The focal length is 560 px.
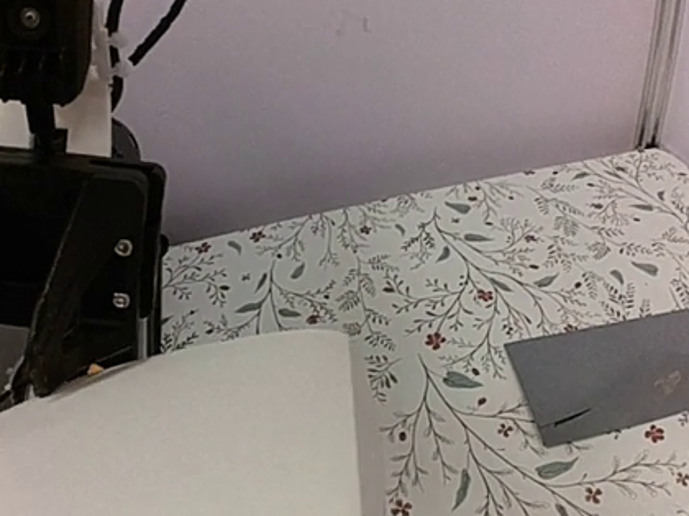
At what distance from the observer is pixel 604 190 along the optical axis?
645mm

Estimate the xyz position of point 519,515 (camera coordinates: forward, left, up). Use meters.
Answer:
(0.351, -0.121, -0.181)

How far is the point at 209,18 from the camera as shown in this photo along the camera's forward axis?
0.55 m

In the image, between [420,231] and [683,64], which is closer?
[420,231]

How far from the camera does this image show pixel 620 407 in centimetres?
40.7

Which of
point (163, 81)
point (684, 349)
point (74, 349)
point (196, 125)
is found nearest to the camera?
point (74, 349)

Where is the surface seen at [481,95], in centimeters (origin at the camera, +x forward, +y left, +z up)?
(68.1, -17.4, 20.8)

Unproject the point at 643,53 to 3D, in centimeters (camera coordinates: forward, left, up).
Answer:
(69.2, -42.9, 29.9)

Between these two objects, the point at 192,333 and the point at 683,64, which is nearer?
the point at 192,333

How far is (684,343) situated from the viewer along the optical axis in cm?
44.6

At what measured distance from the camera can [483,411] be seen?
16.69 inches

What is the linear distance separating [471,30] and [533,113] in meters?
0.16

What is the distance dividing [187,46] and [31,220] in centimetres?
43.5

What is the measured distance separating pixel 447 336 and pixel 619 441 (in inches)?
7.01

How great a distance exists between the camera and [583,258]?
0.55m

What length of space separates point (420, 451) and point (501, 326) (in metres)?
0.15

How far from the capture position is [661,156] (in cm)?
70.5

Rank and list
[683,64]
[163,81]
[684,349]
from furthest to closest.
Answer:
1. [683,64]
2. [163,81]
3. [684,349]

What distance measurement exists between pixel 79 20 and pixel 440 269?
1.490 feet

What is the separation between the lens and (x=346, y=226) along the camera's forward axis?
2.074 feet

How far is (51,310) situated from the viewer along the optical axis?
0.456 ft

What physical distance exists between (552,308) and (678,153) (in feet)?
1.38

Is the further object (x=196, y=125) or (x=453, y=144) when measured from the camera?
(x=453, y=144)
